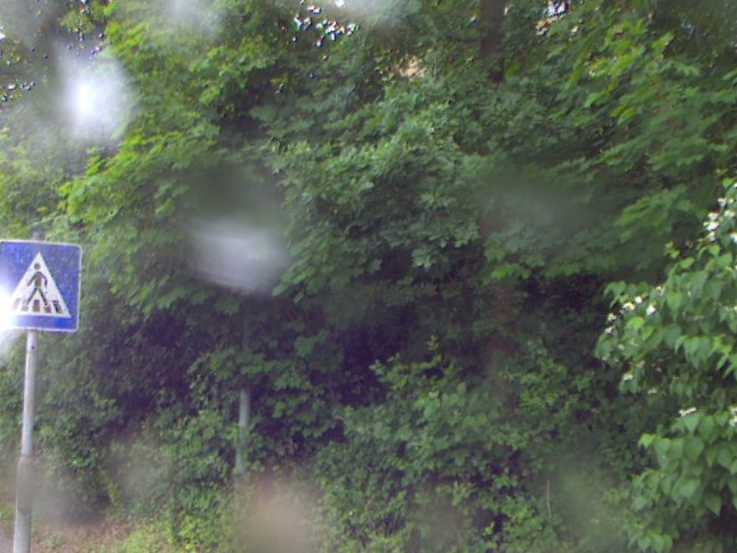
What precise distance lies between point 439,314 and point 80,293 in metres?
3.50

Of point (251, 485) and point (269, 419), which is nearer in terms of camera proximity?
point (251, 485)

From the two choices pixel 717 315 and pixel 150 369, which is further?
pixel 150 369

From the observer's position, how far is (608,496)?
8.62 m

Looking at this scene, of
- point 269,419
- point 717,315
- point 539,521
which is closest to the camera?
point 717,315

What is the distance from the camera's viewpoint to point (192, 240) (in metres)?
9.93

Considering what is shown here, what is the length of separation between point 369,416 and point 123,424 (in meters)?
3.83

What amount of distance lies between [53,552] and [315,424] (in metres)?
3.62

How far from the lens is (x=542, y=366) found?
10.2 meters

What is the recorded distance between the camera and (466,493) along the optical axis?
28.6ft

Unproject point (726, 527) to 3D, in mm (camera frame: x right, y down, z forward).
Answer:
(2162, 1499, 7312)

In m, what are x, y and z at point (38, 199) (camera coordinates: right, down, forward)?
(-4.36, -1.03, 14.75)

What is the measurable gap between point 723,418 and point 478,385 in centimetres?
327

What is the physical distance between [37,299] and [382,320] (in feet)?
11.4

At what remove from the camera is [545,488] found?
880 cm

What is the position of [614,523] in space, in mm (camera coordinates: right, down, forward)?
(1555, 1536, 7508)

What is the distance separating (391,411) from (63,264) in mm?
3606

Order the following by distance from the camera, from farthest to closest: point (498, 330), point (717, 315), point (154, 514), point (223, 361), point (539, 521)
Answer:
point (154, 514) → point (223, 361) → point (498, 330) → point (539, 521) → point (717, 315)

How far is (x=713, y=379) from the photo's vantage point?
699cm

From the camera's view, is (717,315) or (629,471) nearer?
(717,315)

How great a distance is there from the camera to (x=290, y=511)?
416 inches

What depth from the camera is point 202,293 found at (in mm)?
10238

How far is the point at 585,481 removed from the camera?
8.59m
